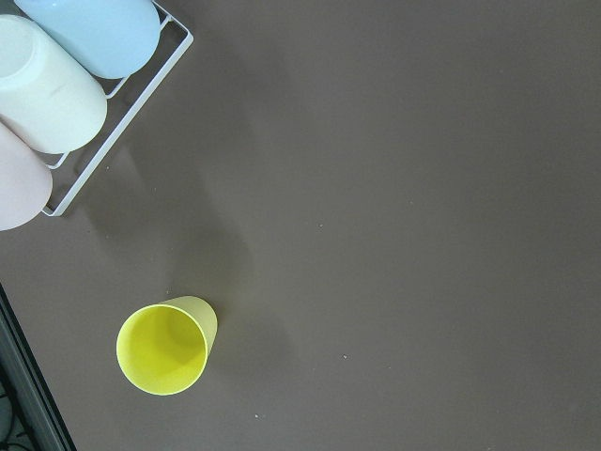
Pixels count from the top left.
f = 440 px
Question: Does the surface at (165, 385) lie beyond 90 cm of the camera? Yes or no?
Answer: No.

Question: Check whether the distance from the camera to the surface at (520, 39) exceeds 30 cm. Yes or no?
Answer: Yes.

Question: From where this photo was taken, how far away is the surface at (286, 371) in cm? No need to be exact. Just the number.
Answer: 43

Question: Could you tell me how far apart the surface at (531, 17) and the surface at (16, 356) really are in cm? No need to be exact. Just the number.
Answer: 60

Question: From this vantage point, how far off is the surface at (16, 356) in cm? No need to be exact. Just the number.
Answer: 44

